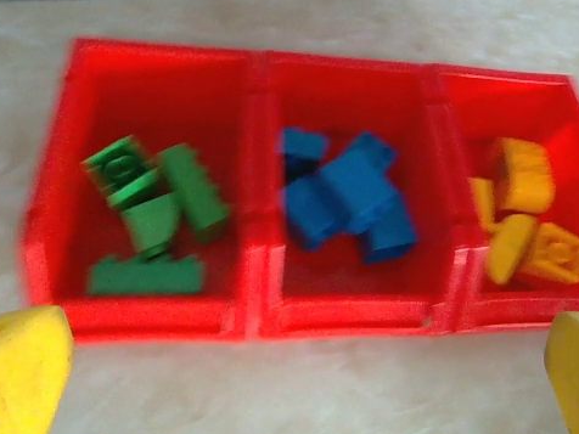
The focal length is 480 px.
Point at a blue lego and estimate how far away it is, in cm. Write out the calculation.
Location: (392, 235)
Edges: (366, 263), (409, 215)
Size in the image = √((409 - 366)² + (263 - 215)²) = 64 px
Physical size ≈ 4.4 cm
Distance = focal length × physical size / size in the image = 480 × 4.4 / 64 = 33.0 cm
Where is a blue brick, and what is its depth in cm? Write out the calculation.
Location: (316, 219)
Edges: (292, 184), (328, 237)
Size in the image = √((328 - 292)² + (237 - 184)²) = 64 px
Physical size ≈ 4.3 cm
Distance = focal length × physical size / size in the image = 480 × 4.3 / 64 = 32.2 cm
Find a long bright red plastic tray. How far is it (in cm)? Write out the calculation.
Location: (221, 101)
Edges: (326, 335), (345, 59)
Size in the image = √((345 - 326)² + (335 - 59)²) = 277 px
Physical size ≈ 18.2 cm
Distance = focal length × physical size / size in the image = 480 × 18.2 / 277 = 31.5 cm
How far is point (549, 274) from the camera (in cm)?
32.3
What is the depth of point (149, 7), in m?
0.44
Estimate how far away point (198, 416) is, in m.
0.28
